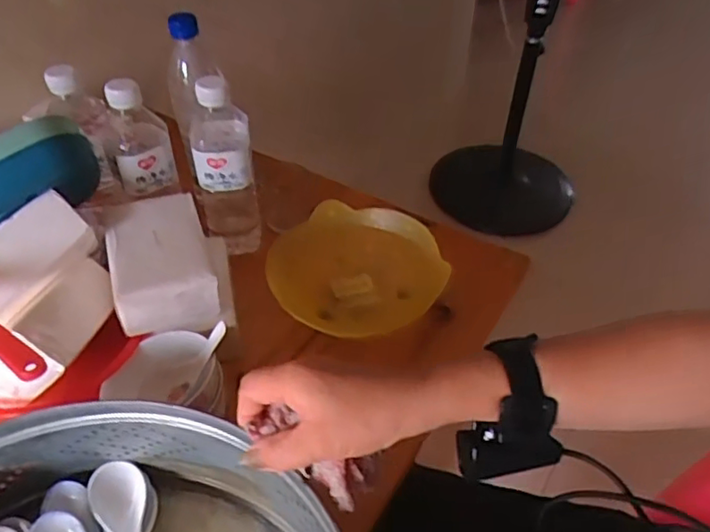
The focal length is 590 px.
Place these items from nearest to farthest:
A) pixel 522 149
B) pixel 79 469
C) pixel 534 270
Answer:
pixel 79 469, pixel 522 149, pixel 534 270

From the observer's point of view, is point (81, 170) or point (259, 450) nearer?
point (259, 450)

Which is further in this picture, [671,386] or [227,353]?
[227,353]

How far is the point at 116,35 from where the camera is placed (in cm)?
85.6

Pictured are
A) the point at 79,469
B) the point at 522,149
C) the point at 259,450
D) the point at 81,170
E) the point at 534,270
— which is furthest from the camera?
the point at 534,270

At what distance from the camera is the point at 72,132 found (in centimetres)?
54.6

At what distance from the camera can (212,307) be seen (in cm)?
55.1

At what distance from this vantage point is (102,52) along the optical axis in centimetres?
91.1

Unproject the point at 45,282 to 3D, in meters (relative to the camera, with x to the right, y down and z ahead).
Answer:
(-0.275, 0.015, 0.523)

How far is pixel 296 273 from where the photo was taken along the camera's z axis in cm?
62.5

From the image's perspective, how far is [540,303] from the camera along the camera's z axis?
77.65 inches

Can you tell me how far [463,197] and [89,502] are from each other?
1398 mm

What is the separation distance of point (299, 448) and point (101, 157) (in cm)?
42.3

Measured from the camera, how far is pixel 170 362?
1.754ft

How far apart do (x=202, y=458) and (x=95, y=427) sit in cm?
8.5

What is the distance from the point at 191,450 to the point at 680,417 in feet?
1.186

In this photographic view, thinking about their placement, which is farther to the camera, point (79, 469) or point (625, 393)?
point (79, 469)

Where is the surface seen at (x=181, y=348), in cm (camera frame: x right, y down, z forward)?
(-15.8, 7.5, 53.5)

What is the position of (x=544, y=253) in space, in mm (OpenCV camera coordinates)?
(607, -42, 1881)

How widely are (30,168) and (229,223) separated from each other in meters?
0.230

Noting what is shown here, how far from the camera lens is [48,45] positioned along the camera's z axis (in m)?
0.931

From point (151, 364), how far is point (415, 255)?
0.980 ft

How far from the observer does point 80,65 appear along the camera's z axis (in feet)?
3.112
